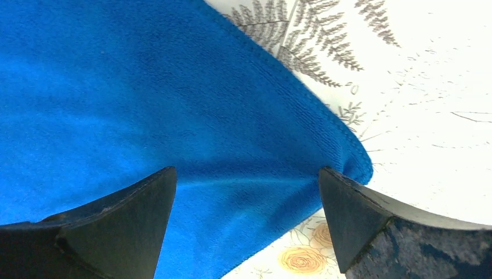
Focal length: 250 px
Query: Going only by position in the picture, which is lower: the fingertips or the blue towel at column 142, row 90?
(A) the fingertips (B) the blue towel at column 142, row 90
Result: (A) the fingertips
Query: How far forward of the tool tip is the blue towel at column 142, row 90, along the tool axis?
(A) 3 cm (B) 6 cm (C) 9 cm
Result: (A) 3 cm
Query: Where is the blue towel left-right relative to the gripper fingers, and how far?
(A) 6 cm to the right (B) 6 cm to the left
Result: (B) 6 cm to the left
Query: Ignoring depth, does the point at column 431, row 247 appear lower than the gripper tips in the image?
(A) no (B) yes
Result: (B) yes
